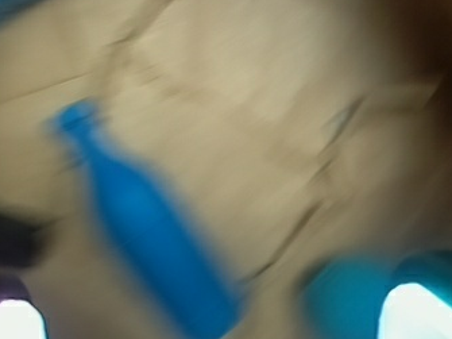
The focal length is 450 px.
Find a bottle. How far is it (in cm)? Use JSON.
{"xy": [145, 224], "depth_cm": 16.9}
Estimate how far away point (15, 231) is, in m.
0.189
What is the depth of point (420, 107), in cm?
20.7
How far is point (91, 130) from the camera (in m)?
0.177
